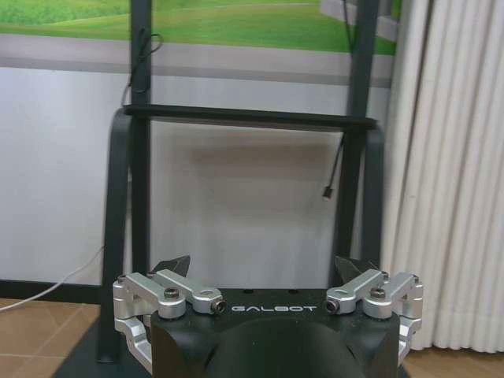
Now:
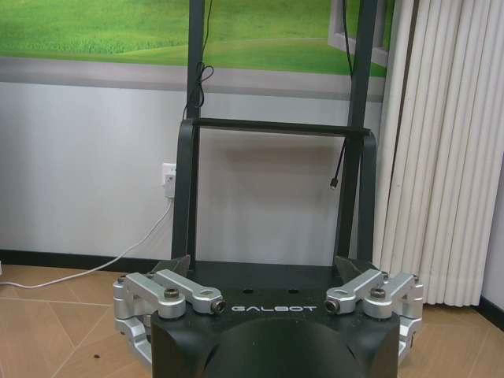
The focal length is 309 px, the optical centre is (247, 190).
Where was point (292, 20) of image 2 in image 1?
out of view
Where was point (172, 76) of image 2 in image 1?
[118, 54]
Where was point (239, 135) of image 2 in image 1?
[207, 130]
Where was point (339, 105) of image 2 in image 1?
[335, 92]
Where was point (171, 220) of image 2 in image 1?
hidden
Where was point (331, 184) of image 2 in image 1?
[325, 195]
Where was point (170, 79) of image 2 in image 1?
[116, 57]
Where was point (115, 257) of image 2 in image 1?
[54, 284]
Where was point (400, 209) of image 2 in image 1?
[414, 228]
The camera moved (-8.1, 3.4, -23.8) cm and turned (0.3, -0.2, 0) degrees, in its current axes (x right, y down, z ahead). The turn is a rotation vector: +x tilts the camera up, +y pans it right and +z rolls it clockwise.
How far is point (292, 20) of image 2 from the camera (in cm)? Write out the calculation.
Match in image 1: out of view, so can't triangulate
Depth by eye ≈ 102.0 cm
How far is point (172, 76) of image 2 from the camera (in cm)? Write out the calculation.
Match in image 1: (118, 54)
Lens distortion: small
Without the rotation = (118, 54) rotated by (-0.3, 0.2, 0) degrees = (120, 56)
Parallax in x = 120 - 172 = -52 px
Pixels from centre = 120 - 247 = -127 px
Depth = (focal length · move right - pixels from centre · move ahead) / parallax = (309 · (-8.1) - (-127) · (-23.8)) / (-52) = (-2502.9 - 3022.6) / (-52) = -5525.5 / (-52) = 106.3 cm
